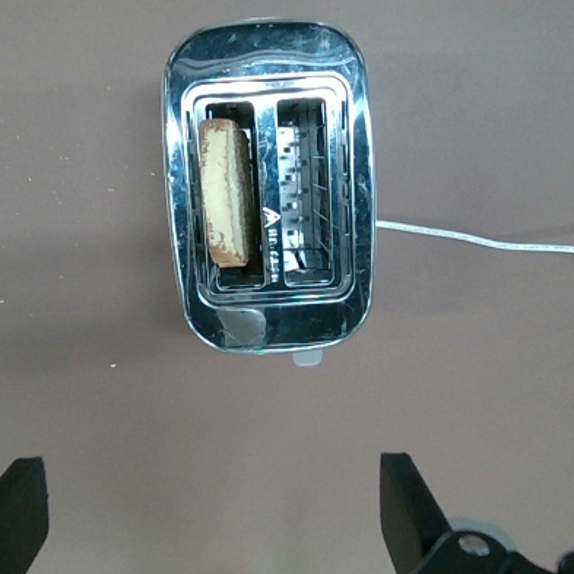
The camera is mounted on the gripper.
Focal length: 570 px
Operator: How about the toaster, does it exceed 100 millimetres across? Answer yes or no.
Robot: yes
Operator: Estimate the physical length of the toaster from the picture.
Robot: 246 millimetres
